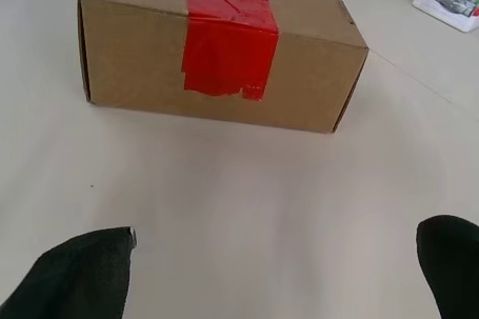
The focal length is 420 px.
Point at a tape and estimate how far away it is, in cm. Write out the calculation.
Location: (230, 40)
Opposite edges: (186, 38), (276, 47)
Span in pixels = √((276 − 186)² + (47 − 38)²) = 90 px
True span ≈ 4.7 cm
Depth = focal length × true span ÷ span in pixels = 420 × 4.7 ÷ 90 = 21.9 cm
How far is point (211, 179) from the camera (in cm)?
21.9
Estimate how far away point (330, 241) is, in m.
0.208
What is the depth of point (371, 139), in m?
0.281
